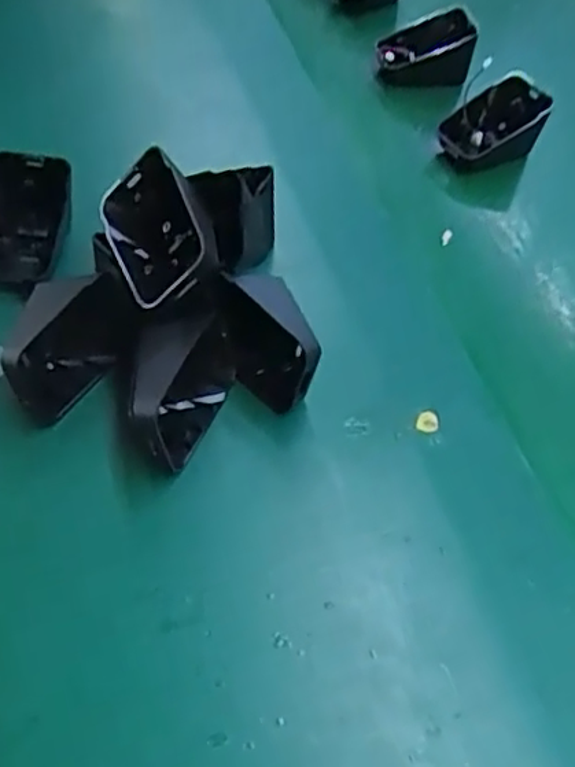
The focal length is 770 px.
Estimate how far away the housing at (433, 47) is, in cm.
54.6
